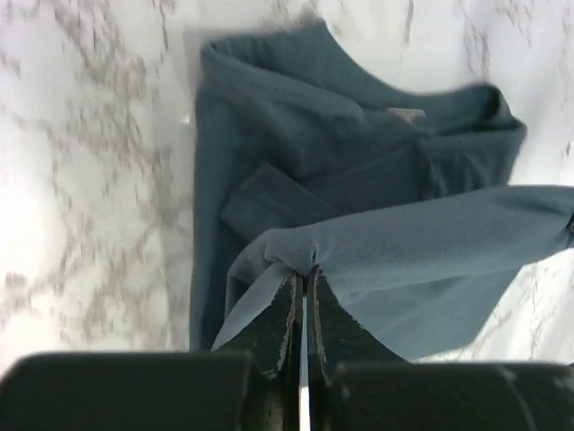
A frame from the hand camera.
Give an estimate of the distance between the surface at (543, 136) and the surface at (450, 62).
0.153m
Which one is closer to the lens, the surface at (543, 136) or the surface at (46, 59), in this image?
The surface at (46, 59)
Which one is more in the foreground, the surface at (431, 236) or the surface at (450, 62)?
The surface at (431, 236)
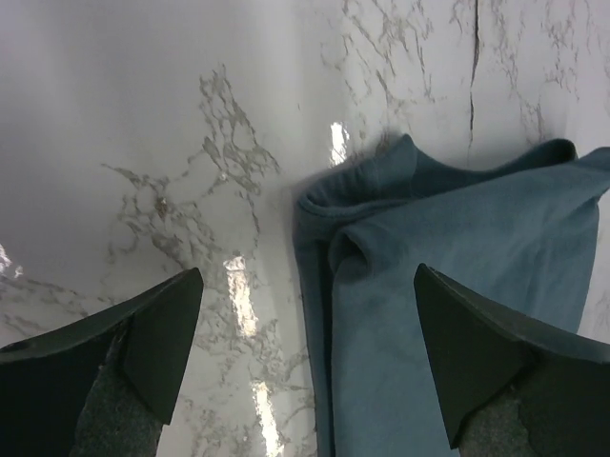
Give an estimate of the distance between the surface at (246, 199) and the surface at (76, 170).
0.063m
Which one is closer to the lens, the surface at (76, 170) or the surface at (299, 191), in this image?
The surface at (76, 170)
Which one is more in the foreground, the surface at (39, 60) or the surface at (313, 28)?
The surface at (39, 60)
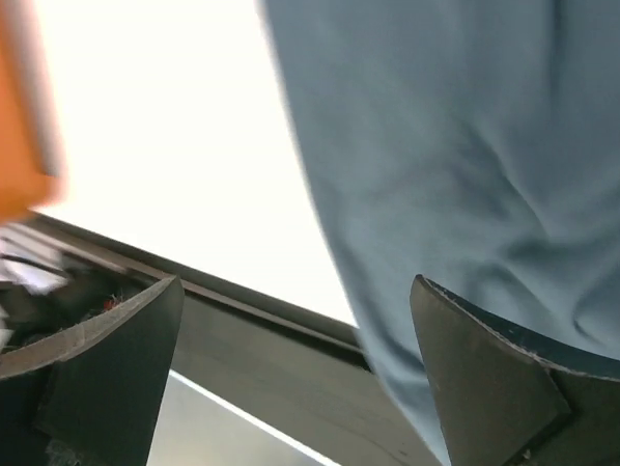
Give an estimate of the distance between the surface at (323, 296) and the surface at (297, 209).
0.072m
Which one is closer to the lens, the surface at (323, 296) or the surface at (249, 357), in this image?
The surface at (323, 296)
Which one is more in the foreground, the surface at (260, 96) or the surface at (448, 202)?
The surface at (448, 202)
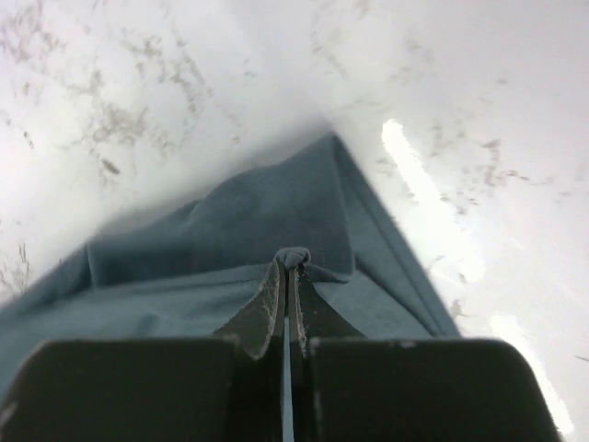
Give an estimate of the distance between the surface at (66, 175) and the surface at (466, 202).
0.241m
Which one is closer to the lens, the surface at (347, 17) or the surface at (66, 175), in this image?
The surface at (347, 17)
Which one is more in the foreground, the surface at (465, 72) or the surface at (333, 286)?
The surface at (465, 72)
